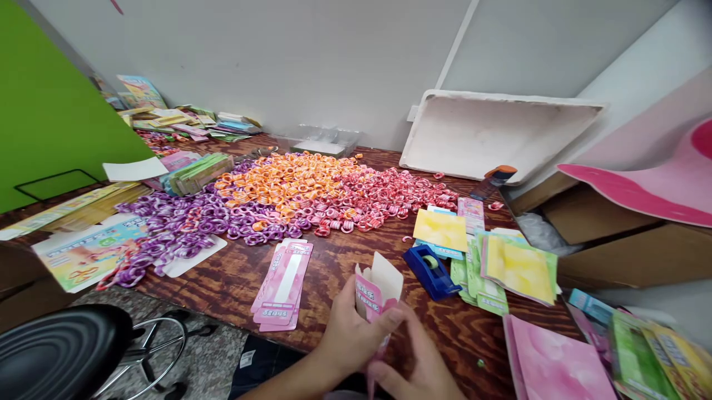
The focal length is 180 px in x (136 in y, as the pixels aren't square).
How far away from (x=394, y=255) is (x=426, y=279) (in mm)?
112

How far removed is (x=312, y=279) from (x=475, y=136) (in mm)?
1087

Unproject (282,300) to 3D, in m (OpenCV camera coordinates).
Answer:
(-0.151, 0.299, 0.407)

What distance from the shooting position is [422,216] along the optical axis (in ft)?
2.014

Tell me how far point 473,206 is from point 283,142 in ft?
3.463

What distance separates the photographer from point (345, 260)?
0.501 meters

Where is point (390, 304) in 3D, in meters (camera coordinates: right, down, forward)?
(0.047, 0.152, 0.197)

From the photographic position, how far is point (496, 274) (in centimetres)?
43.5

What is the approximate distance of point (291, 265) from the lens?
47.5 centimetres

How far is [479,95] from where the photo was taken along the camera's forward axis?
64.1 cm

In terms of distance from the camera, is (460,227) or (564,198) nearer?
(460,227)

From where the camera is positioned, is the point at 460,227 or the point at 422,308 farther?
the point at 460,227

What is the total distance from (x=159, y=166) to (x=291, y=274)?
0.742 meters

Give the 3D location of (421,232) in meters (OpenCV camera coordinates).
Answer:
(0.230, 0.123, 0.549)

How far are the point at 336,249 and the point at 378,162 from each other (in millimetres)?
723

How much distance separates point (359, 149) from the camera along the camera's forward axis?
1.147 metres

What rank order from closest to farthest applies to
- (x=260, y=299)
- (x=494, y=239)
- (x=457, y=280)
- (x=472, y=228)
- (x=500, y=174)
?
(x=260, y=299)
(x=457, y=280)
(x=494, y=239)
(x=472, y=228)
(x=500, y=174)

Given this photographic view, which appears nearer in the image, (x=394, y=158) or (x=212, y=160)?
(x=212, y=160)

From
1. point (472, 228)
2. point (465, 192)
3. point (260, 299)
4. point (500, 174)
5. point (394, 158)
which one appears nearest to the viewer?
point (260, 299)

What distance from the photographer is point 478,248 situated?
0.520 metres

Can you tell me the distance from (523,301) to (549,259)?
7.34 inches

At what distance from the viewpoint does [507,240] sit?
56.3 centimetres

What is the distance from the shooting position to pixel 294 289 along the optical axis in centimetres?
42.6
